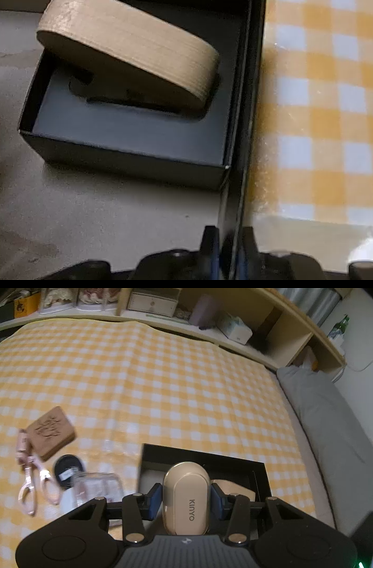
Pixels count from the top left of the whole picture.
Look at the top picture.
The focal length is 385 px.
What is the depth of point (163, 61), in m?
0.159
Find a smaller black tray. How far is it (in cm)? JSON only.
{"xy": [139, 143], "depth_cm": 17.1}
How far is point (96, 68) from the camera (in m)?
0.165
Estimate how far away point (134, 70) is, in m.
0.157
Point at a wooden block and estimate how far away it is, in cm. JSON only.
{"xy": [128, 49], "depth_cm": 15.3}
